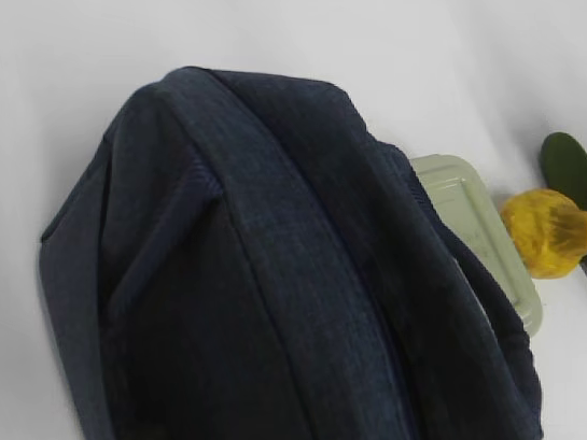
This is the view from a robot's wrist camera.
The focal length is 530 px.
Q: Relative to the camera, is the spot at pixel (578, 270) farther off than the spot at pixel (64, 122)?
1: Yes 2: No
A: 1
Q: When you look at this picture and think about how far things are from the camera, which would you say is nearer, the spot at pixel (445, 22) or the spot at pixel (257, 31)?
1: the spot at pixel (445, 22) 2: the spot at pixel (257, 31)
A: 2
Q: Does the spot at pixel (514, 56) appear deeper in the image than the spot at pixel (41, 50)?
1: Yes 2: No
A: 1
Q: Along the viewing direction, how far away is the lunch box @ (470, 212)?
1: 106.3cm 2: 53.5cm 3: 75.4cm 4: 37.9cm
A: 4
